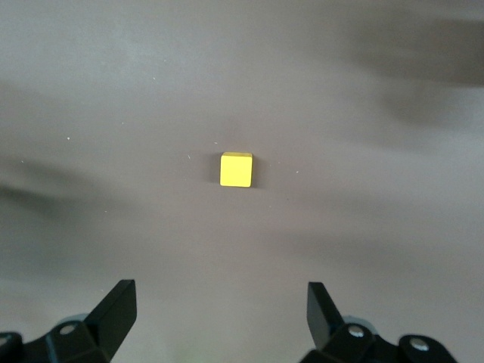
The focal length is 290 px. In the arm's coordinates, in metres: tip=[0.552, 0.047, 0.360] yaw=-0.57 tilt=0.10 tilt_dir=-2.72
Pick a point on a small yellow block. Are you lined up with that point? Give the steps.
Small yellow block: pixel (236, 164)
Going straight down, the gripper lands at: (245, 180)
Offset right in the picture: about -0.015 m
Offset up in the picture: about 0.026 m
Picture right, in the arm's axes = (cos(yaw), sin(yaw)) = (cos(-0.57), sin(-0.57)) = (0.842, -0.540)
Picture up, in the arm's axes = (-sin(yaw), cos(yaw)) = (0.540, 0.842)
Move = offset right * picture right + offset up * picture up = -0.015 * (0.842, -0.540) + 0.026 * (0.540, 0.842) = (0.001, 0.030) m
Goal = tip + move = (0.552, 0.047) + (0.001, 0.030) = (0.553, 0.077) m
Distance to move = sqrt(0.001^2 + 0.030^2) = 0.030 m
Lined up (within 0.02 m)? 0.030 >= 0.02, so no
